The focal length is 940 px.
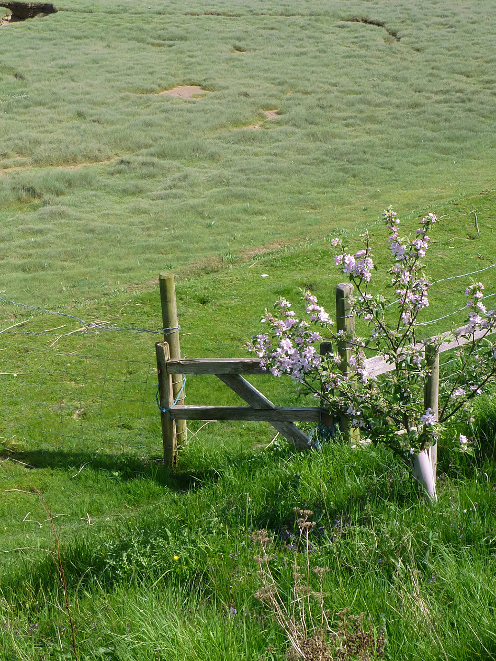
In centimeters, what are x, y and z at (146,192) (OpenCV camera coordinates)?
(-200, -272, 1837)

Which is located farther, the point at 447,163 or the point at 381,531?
the point at 447,163

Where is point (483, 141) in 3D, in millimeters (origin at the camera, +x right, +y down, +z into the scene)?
(5387, -4303, 20989)

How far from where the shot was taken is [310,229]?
1613 cm

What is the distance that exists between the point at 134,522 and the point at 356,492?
1.81 m

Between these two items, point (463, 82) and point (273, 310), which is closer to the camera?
point (273, 310)

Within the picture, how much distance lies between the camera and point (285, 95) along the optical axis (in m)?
24.3

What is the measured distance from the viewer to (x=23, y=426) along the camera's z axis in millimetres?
9878

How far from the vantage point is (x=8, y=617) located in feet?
18.0

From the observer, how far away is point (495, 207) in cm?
1553

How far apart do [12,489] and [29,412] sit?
4.92 ft

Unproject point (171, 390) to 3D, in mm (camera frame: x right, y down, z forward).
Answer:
(-688, 539, 8578)

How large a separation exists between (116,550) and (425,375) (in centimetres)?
235

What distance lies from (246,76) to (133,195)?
29.2 ft

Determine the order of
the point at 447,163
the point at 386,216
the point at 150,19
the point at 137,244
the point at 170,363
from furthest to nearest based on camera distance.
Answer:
the point at 150,19
the point at 447,163
the point at 137,244
the point at 170,363
the point at 386,216

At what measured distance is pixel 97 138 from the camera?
21.1m

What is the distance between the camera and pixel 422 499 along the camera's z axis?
5.89 m

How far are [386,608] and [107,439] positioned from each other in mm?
5549

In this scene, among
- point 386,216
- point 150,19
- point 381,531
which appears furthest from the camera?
point 150,19

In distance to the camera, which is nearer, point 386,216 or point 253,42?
point 386,216

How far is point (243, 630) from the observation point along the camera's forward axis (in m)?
4.53

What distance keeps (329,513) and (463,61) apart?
2358 cm

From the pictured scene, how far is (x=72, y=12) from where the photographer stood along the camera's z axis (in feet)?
105
